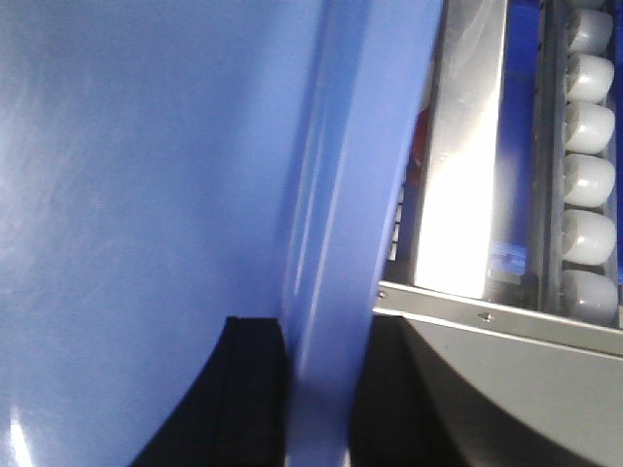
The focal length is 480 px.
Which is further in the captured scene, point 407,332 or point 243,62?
point 243,62

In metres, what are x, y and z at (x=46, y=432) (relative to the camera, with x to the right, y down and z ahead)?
(-0.091, 0.074, 0.166)

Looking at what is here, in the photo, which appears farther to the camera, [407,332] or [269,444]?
[407,332]

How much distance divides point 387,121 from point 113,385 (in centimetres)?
13.6

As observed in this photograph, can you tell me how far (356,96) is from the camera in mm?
90

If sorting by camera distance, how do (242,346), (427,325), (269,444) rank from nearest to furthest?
(269,444)
(242,346)
(427,325)

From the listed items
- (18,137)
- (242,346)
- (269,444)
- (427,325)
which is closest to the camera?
(269,444)

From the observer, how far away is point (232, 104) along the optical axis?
170 mm

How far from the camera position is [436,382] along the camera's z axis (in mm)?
81

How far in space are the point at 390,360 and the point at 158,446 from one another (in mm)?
43

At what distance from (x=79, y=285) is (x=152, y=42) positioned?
0.087 m

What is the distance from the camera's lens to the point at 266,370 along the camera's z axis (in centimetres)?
8.8

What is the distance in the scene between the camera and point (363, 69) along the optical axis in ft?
0.294

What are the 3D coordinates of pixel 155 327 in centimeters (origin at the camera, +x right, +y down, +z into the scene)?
(-5.4, 3.8, 16.7)

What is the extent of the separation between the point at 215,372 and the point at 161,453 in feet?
0.072

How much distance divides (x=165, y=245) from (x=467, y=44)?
19.8cm

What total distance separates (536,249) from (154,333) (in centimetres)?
21.7

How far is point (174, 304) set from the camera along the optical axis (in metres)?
0.167

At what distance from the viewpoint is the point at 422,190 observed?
0.809ft

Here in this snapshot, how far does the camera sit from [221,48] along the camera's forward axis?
169 millimetres

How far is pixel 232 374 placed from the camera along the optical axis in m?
0.087

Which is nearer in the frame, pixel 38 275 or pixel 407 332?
pixel 407 332

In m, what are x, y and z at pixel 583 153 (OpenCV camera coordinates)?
(0.158, -0.037, 0.283)
